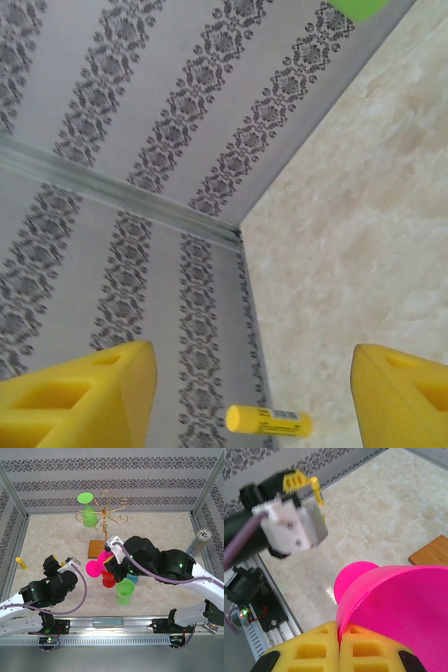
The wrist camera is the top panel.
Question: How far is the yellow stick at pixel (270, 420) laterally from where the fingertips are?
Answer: 0.8 inches right.

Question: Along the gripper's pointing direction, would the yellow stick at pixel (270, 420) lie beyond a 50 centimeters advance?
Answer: No.

